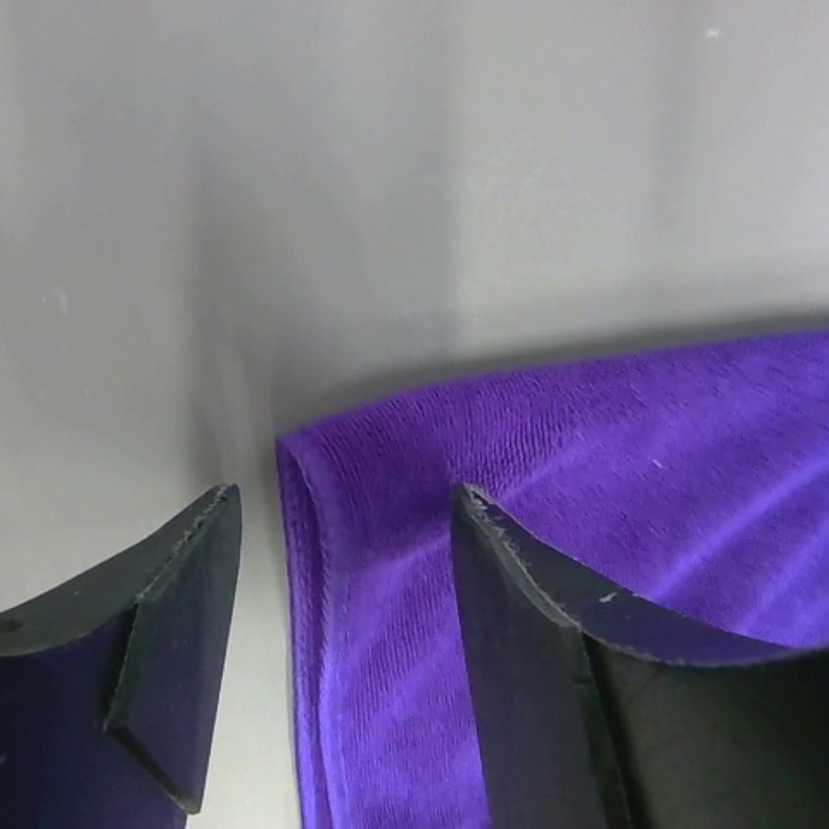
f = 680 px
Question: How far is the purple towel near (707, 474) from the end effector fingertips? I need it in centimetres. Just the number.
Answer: 10.2

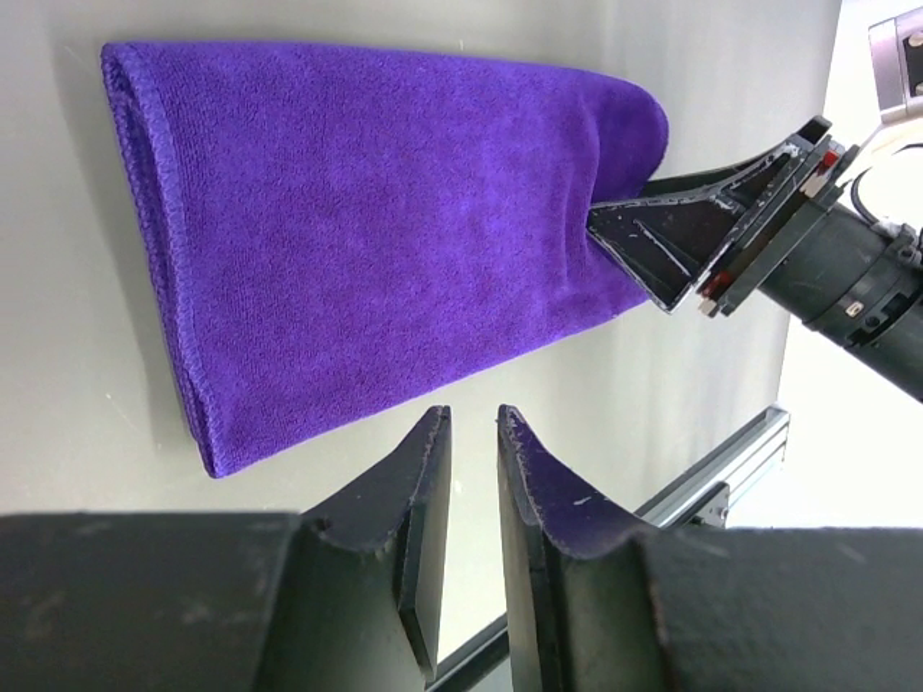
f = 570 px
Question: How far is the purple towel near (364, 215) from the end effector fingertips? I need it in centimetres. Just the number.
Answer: 11.2

